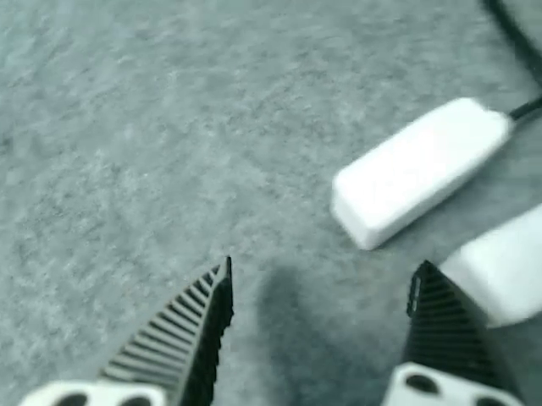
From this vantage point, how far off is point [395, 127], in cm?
14.4 centimetres
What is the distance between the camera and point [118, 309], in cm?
14.7 centimetres
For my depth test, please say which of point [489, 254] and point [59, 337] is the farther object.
point [59, 337]
